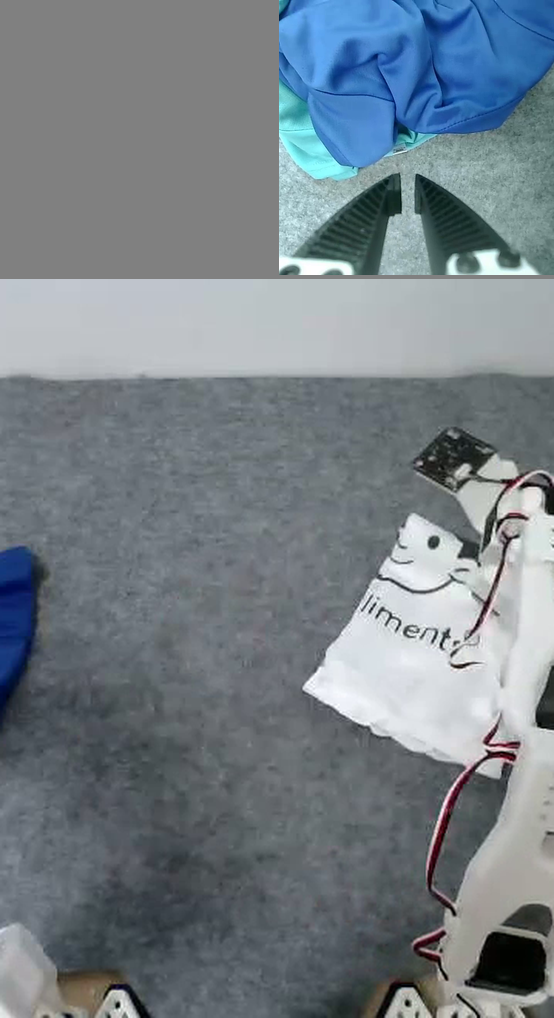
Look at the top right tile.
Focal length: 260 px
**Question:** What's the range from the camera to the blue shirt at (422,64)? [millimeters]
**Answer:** Its depth is about 197 millimetres.

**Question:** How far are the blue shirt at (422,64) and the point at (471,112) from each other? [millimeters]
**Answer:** Approximately 61 millimetres.

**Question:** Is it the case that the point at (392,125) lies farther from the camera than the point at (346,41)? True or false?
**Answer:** true

